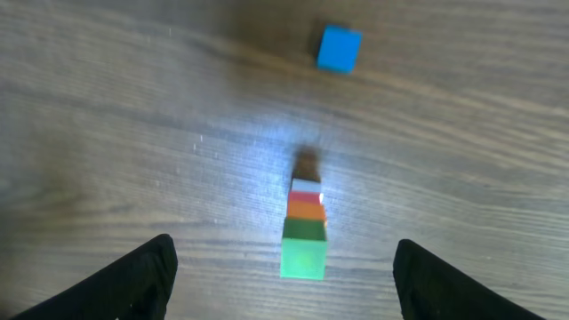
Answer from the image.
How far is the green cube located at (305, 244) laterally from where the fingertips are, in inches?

right by 0.4 in

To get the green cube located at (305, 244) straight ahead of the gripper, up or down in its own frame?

down

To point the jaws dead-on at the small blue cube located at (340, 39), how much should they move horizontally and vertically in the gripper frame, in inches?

right by 1.5 in and up by 2.1 in

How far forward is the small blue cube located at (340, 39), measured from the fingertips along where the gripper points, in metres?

0.151 m

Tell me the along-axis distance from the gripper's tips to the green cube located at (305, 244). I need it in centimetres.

4.8 cm

